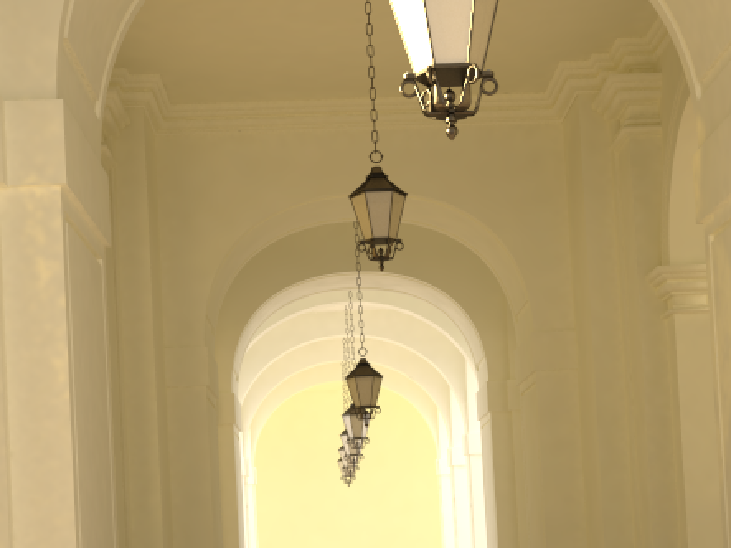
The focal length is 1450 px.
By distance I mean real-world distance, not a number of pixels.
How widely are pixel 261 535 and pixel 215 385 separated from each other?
25.8 metres

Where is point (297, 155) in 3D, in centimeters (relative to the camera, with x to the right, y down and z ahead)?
(-73, -126, 1620)

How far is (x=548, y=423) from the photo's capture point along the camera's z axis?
619 inches

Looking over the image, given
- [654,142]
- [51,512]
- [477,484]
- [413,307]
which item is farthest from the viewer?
[477,484]

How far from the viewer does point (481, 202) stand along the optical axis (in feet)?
53.0

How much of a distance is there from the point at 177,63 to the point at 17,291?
7.86 metres

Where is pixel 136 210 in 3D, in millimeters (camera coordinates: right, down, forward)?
(-2319, -617, 15021)

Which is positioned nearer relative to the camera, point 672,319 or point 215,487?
point 672,319

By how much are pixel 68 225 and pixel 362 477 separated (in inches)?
1380

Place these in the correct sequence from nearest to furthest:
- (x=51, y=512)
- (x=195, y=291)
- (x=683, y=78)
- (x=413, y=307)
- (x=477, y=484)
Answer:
(x=51, y=512) < (x=683, y=78) < (x=195, y=291) < (x=413, y=307) < (x=477, y=484)

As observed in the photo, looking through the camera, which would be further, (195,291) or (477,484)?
(477,484)

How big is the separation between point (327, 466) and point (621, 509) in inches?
1099

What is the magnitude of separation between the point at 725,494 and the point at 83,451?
12.3ft

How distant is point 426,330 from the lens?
97.1ft

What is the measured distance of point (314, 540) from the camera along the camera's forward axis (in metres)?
41.6

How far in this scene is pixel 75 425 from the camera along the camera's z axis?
7.28 meters

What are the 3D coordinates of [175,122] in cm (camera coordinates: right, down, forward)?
(-204, -159, 1612)

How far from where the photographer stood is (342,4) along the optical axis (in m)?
13.5

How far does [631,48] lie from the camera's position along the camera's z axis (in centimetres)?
1464

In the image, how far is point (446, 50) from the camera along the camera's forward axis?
578 centimetres

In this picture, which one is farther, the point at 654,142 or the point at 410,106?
the point at 410,106

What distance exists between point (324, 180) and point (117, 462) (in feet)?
13.3

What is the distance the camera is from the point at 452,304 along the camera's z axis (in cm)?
2083
